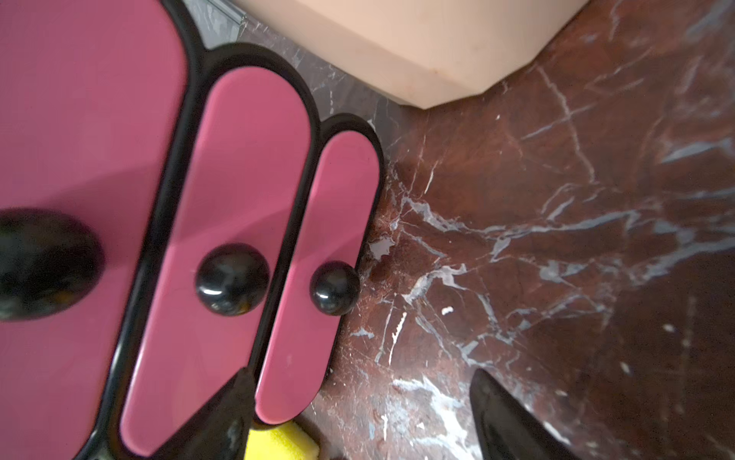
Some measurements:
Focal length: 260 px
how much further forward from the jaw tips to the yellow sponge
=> Around 40mm
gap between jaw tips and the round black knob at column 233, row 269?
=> Around 64mm
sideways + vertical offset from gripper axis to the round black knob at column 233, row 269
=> Left: 52mm / up: 28mm
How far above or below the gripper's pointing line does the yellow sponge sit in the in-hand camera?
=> Down: 122mm
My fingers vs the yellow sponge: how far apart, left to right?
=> Left: 55mm
